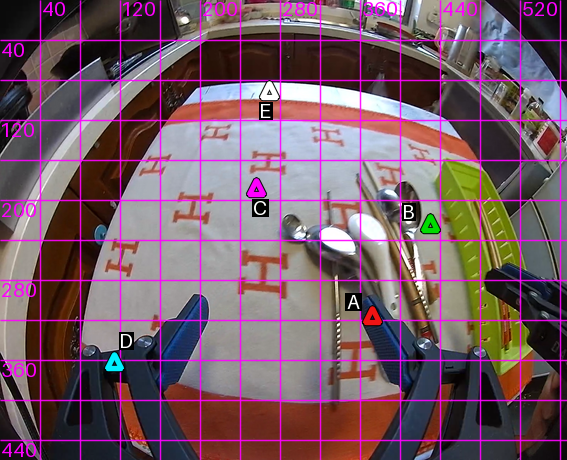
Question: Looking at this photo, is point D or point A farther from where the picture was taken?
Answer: point A

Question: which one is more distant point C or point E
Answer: point E

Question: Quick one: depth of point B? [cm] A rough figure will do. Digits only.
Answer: 24

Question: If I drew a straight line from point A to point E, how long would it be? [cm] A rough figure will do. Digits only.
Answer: 46

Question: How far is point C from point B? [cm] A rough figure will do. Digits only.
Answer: 23

